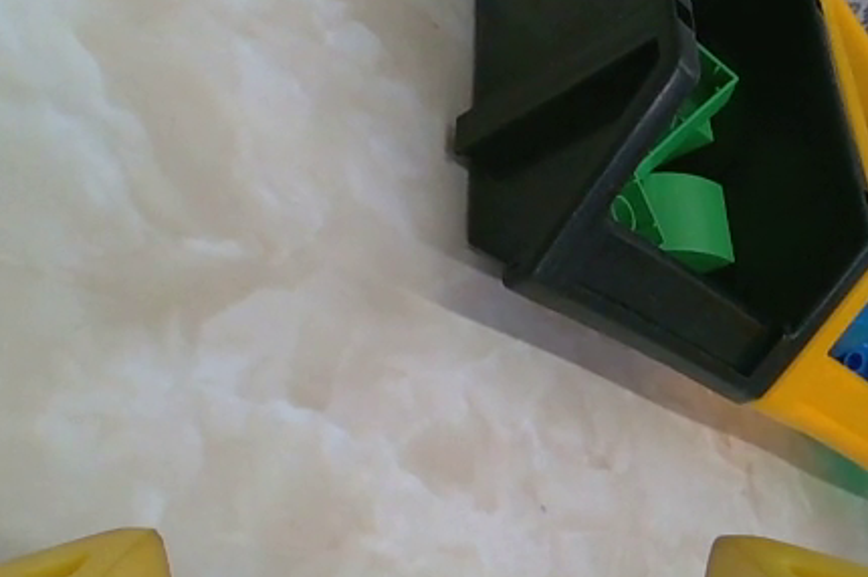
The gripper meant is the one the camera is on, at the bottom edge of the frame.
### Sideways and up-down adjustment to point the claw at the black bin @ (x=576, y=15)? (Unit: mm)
39 mm right and 42 mm up.

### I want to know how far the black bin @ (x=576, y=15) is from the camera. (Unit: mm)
224 mm.

